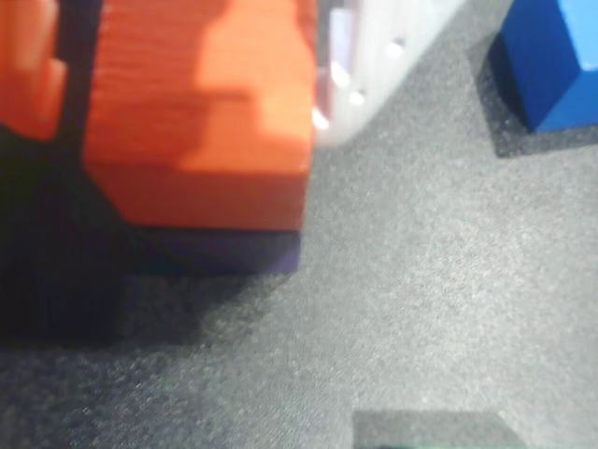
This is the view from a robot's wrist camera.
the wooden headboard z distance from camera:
not in this picture
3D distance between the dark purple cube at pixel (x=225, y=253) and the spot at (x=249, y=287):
5 millimeters
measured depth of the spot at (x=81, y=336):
75 millimeters
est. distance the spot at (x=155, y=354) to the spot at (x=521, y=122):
59 millimeters
